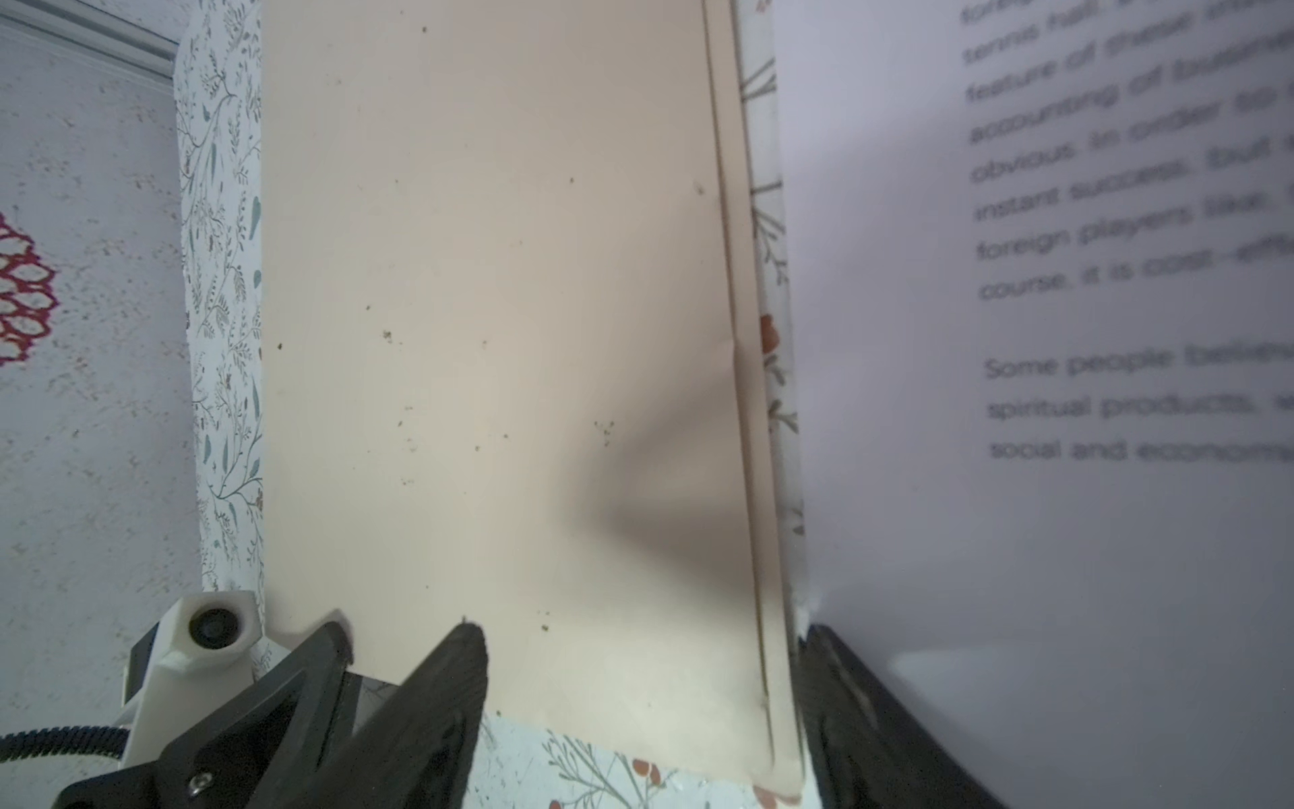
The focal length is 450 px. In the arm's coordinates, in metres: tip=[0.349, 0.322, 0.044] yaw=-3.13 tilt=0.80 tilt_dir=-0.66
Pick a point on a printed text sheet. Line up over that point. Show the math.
Printed text sheet: pixel (1050, 351)
Spot straight below the gripper: (681, 619)
Offset right in the picture ≈ 0.066 m
Offset up in the picture ≈ 0.056 m
Picture right, in the arm's axes = (cos(yaw), sin(yaw)) = (cos(-3.13), sin(-3.13)) = (-1.000, -0.012)
Picture up, in the arm's axes = (-sin(yaw), cos(yaw)) = (0.012, -1.000)
Move = offset right × picture right + offset up × picture up = 0.066 × (-1.000, -0.012) + 0.056 × (0.012, -1.000) = (-0.065, -0.057) m
New position = tip + move = (0.349, 0.322) + (-0.065, -0.057) = (0.284, 0.265) m
Distance to move = √((-0.065)² + (-0.057)²) = 0.086 m
Lined up before the move (within 0.02 m)? 0.086 ≥ 0.02, so no
